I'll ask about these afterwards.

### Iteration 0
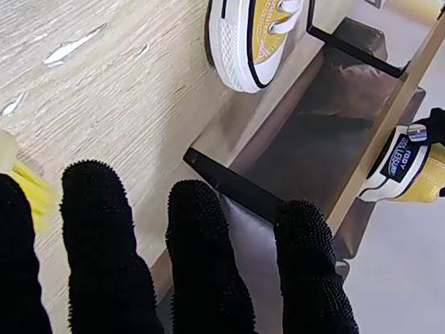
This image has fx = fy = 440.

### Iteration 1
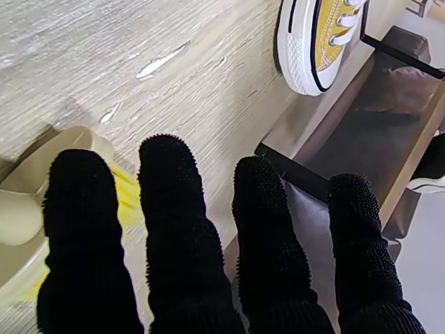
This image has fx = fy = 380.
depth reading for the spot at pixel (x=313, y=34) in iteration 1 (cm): 29.8
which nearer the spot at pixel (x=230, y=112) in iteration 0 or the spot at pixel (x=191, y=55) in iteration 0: spot at pixel (x=191, y=55) in iteration 0
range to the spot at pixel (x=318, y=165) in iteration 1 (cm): 63.3
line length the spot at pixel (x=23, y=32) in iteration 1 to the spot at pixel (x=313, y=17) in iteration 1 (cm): 21.1
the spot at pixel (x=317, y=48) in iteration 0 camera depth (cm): 79.3
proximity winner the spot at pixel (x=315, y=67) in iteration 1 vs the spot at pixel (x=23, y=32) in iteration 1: spot at pixel (x=23, y=32) in iteration 1
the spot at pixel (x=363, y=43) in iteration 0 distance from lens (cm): 90.1
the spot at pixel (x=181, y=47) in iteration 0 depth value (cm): 32.0
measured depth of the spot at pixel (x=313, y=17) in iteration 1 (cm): 28.6
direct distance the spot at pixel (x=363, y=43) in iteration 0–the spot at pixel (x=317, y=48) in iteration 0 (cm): 16.3
